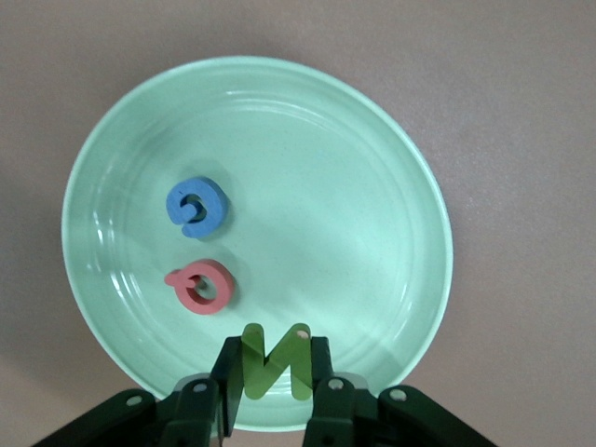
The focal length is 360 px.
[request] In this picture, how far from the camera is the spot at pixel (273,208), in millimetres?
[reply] 193 mm.
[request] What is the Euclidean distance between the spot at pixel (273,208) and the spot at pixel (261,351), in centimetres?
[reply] 7.6 cm.
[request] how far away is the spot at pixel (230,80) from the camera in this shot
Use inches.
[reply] 6.5 in.
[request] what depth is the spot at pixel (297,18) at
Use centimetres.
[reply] 17.2 cm.
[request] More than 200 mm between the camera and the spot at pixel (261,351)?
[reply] No.
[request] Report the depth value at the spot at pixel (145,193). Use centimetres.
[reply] 19.7 cm.
